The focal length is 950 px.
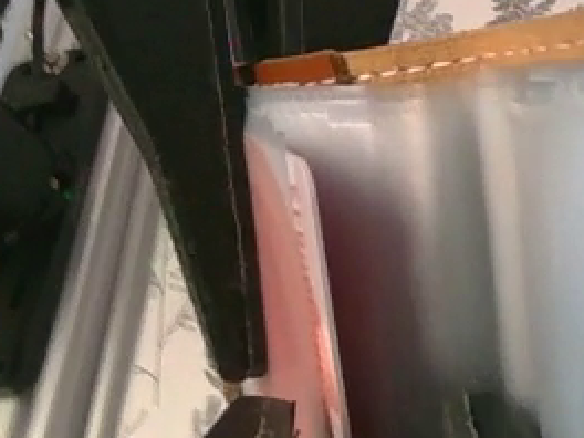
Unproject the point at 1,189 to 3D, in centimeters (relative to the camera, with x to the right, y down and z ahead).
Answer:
(-13.2, -1.5, 44.5)

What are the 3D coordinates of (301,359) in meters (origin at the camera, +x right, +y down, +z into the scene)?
(0.001, 0.015, 0.107)

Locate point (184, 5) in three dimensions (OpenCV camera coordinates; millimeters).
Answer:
(-12, -24, 106)

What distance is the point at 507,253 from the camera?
0.089 meters

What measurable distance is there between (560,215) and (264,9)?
51 millimetres

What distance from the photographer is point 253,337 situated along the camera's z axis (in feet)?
0.402

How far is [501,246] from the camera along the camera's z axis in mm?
90

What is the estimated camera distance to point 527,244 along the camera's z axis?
0.087 metres

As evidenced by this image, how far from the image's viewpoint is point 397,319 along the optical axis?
0.095m

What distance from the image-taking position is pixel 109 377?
1.375 ft

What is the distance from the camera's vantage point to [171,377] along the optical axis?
405mm

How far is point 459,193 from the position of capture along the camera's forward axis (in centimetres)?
9.0

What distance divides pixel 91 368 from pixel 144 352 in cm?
2.6

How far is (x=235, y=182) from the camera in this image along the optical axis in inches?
4.53
